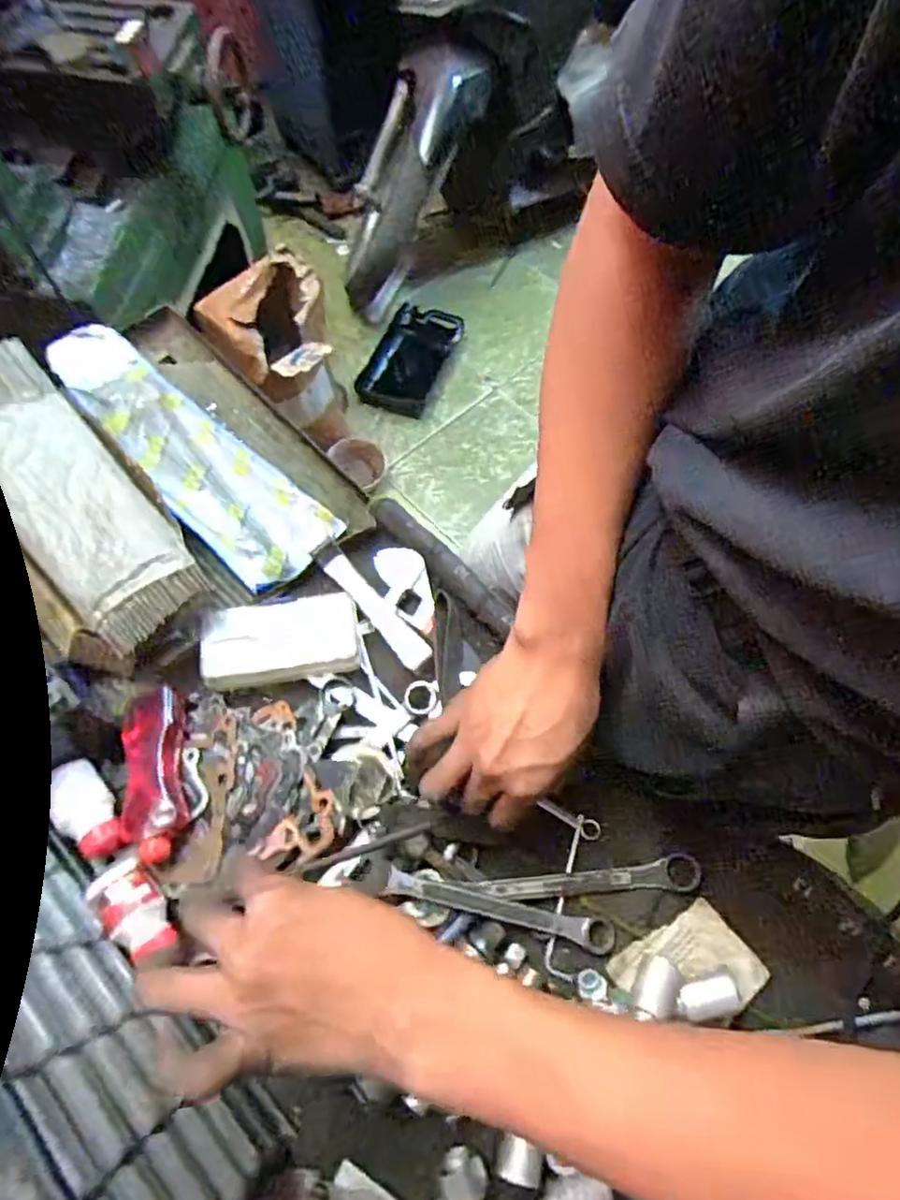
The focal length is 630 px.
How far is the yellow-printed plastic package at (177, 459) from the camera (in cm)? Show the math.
Edges: (71, 332), (308, 568)
Real span ≈ 32.0 cm
Apparent span = √((308 - 71)² + (568 - 332)²) = 334 px
Distance from the camera = focal length × real span / apparent span = 630 × 32.0 / 334 = 60.4 cm
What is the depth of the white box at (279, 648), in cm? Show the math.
Edges: (199, 654), (358, 631)
Real span ≈ 13.2 cm
Apparent span = √((358 - 199)² + (654 - 631)²) = 161 px
Distance from the camera = focal length × real span / apparent span = 630 × 13.2 / 161 = 51.7 cm
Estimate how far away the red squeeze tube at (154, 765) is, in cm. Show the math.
Edges: (156, 686), (154, 866)
Real span ≈ 13.4 cm
Apparent span = √((156 - 154)² + (866 - 686)²) = 180 px
Distance from the camera = focal length × real span / apparent span = 630 × 13.4 / 180 = 46.9 cm
